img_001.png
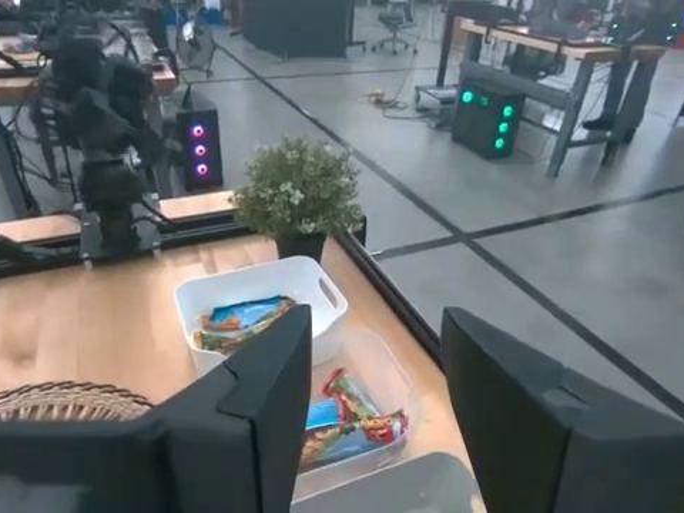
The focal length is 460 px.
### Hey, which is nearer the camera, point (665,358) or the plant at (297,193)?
plant at (297,193)

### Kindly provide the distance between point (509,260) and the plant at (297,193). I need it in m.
2.1

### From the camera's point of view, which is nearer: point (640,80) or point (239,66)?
point (640,80)

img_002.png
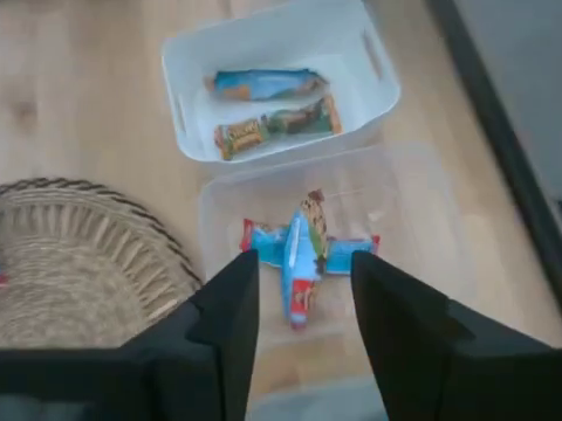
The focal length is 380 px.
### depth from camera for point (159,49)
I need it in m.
0.4

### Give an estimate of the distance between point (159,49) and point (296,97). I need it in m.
0.2

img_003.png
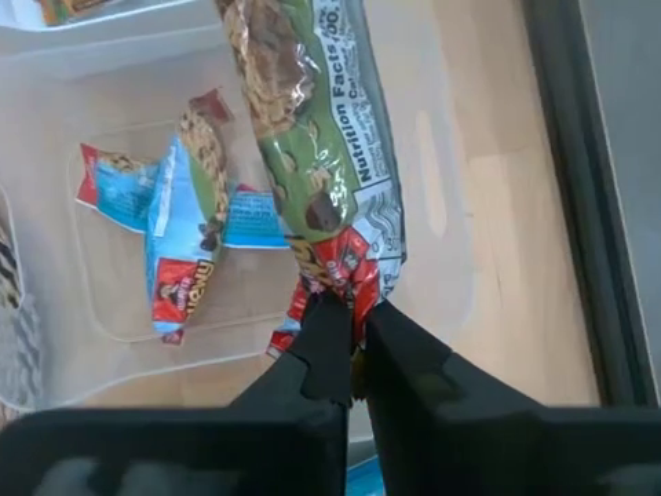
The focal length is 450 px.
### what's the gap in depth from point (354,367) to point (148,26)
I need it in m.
0.1

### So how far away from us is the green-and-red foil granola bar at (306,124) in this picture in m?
0.1

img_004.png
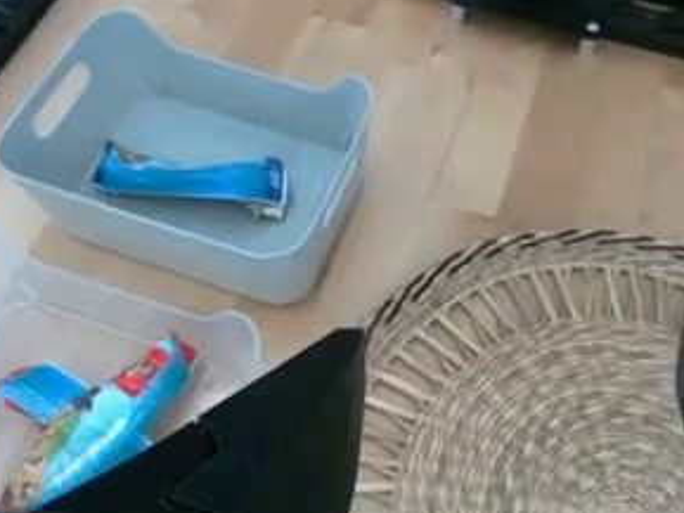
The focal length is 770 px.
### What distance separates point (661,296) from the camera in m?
0.5

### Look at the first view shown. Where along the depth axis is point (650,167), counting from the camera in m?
3.7

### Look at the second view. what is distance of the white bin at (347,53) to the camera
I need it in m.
0.4

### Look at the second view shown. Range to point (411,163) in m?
0.4

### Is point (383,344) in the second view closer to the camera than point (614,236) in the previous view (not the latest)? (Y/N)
Y

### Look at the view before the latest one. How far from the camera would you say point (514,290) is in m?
0.3

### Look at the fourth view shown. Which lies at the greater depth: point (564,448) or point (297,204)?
point (297,204)

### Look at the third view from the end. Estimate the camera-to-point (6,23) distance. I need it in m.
0.5

